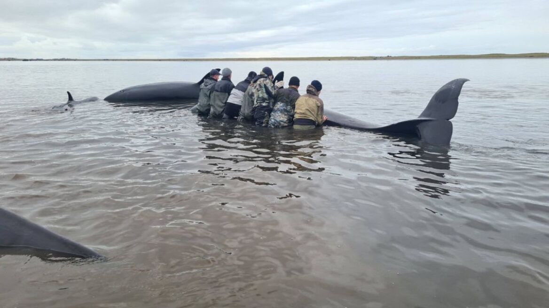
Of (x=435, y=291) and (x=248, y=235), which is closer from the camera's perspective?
(x=435, y=291)

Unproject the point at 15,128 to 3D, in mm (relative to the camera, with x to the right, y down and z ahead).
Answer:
(-9427, -932, 13234)

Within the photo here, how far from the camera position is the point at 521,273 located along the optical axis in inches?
173

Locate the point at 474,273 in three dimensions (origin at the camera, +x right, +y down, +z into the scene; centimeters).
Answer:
(242, 145, 442)

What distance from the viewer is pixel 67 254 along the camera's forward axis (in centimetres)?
457

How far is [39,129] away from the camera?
13055 mm

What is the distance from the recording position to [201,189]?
725cm

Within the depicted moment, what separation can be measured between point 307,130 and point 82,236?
8.98 metres

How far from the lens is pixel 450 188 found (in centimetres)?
726

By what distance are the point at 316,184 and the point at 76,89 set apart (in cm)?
3113

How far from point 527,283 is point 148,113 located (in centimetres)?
1630

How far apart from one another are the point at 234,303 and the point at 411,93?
26691 mm

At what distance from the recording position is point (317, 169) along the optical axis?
338 inches

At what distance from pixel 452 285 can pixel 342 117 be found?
34.7 feet

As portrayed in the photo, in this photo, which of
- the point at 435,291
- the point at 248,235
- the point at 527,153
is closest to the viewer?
the point at 435,291

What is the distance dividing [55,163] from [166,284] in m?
6.37

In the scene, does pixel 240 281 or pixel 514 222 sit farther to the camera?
pixel 514 222

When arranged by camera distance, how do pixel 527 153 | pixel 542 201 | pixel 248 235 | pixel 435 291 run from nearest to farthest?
pixel 435 291
pixel 248 235
pixel 542 201
pixel 527 153

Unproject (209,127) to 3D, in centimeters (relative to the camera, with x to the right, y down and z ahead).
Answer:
(-250, -105, 1409)

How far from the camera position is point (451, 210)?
20.4 ft

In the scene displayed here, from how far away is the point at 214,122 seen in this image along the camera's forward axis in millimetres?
15109

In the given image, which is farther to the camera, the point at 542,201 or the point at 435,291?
the point at 542,201

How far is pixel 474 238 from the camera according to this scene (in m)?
5.25
